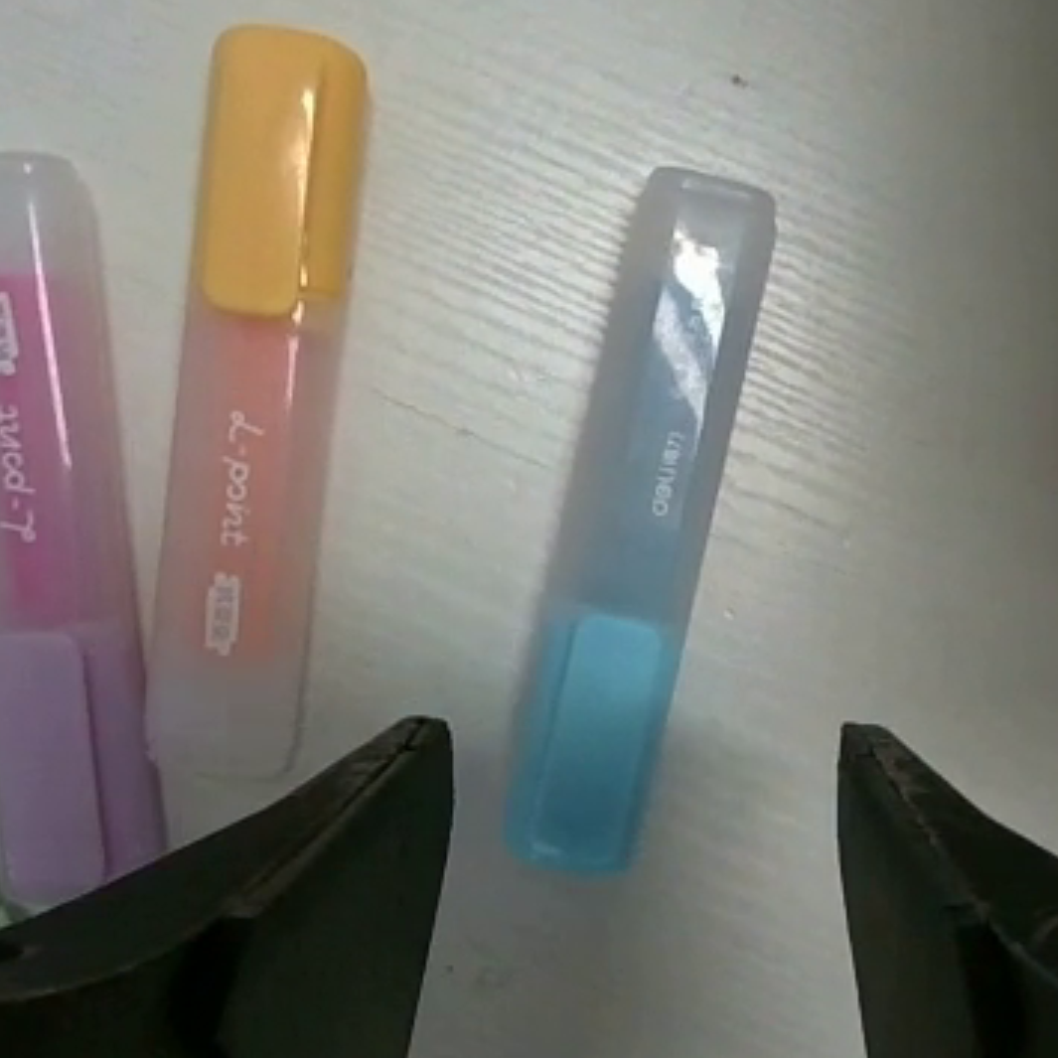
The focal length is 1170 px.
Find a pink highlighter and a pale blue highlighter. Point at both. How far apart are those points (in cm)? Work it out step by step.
Pink highlighter: at (4, 213), depth ≈ 17.7 cm
Pale blue highlighter: at (621, 591), depth ≈ 19.3 cm
Difference in the image plane ≈ 11.0 cm
Depth difference = 19.3 - 17.7 = 1.6 cm
Straight-line distance = √(difference in the image plane² + depth difference²) = √(11.0² + 1.6²) = 11.1 cm
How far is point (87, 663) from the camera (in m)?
0.184
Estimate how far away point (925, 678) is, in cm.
21.3
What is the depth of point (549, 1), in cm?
19.4
